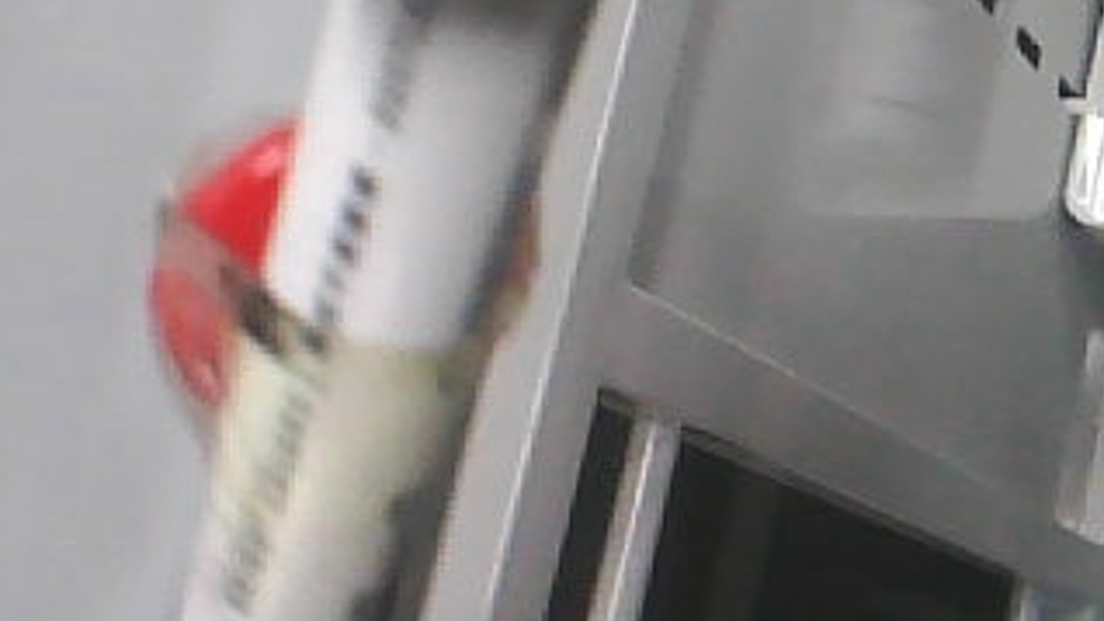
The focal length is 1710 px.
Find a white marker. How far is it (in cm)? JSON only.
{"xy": [446, 50], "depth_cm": 9.1}
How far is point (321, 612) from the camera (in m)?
0.114
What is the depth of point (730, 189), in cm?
35.3
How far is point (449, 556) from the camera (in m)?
0.282
